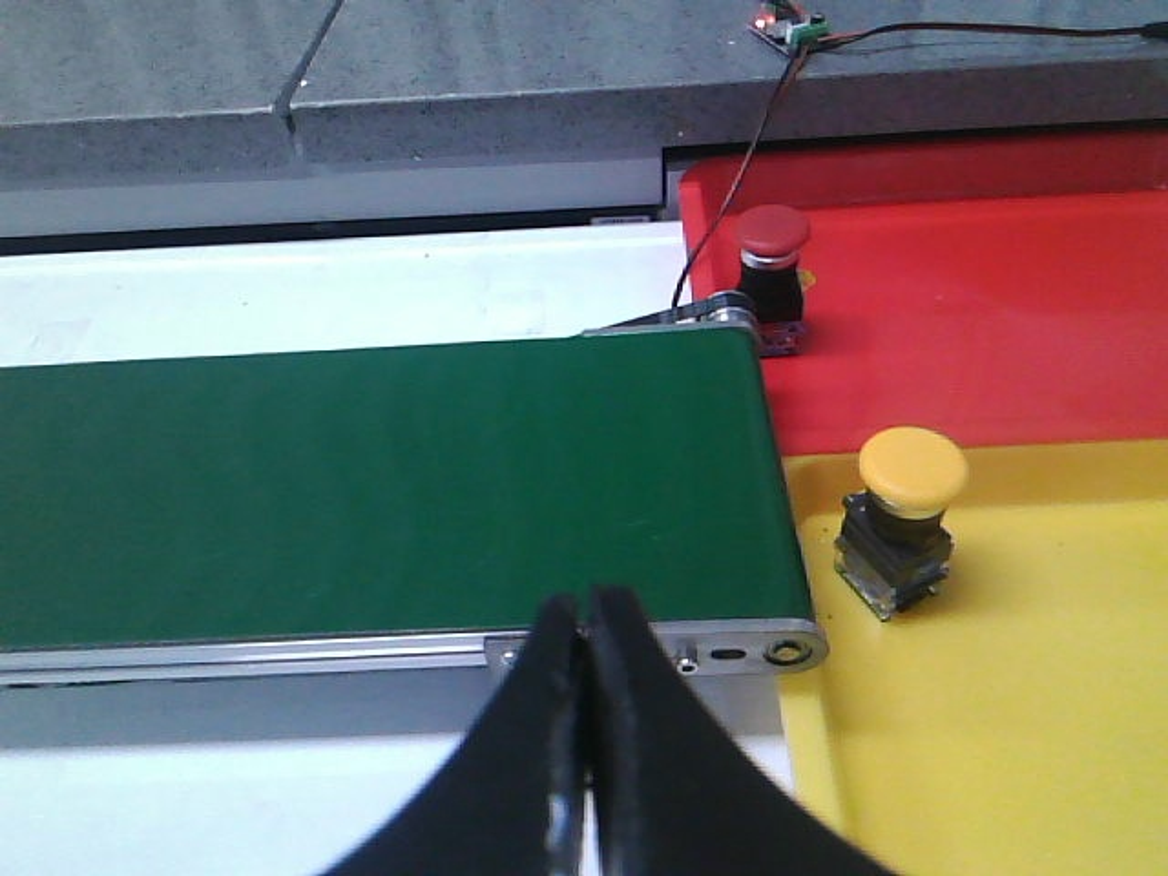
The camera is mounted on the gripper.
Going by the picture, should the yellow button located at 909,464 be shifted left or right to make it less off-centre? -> left
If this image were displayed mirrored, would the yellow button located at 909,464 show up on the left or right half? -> left
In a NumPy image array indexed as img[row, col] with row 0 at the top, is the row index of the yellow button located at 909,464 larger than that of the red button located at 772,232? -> yes
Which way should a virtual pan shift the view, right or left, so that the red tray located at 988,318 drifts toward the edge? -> left
